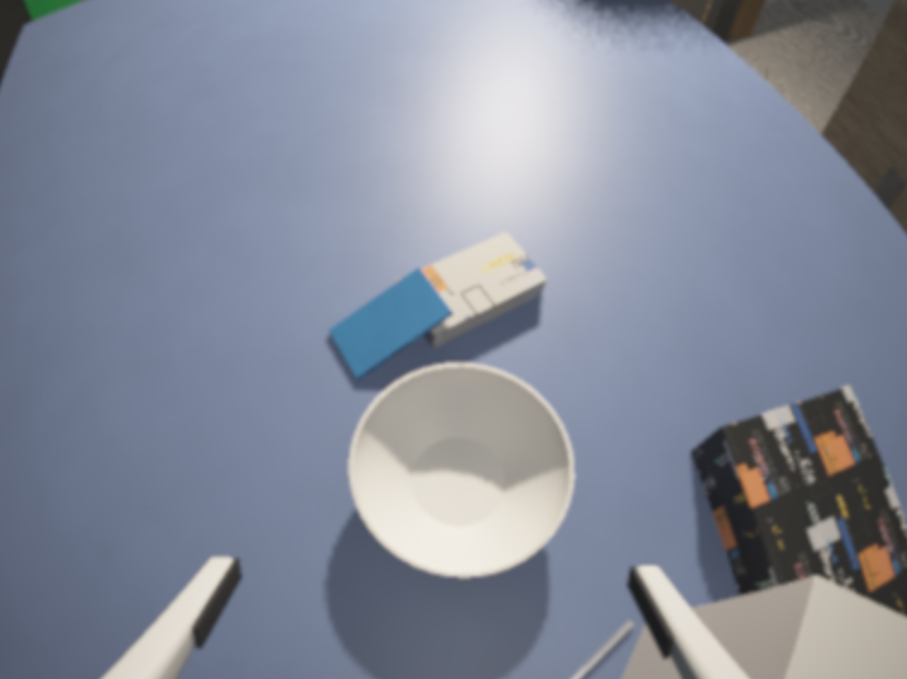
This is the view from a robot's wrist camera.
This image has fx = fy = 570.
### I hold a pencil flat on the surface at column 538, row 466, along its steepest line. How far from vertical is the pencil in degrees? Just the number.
47

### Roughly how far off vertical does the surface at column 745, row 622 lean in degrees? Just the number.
0

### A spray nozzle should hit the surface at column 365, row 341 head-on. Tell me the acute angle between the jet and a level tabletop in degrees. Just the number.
71

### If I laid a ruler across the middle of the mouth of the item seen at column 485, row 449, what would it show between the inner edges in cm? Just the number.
12.0

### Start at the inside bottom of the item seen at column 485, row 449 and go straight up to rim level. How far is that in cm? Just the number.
3.3

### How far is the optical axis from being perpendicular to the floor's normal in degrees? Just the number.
59

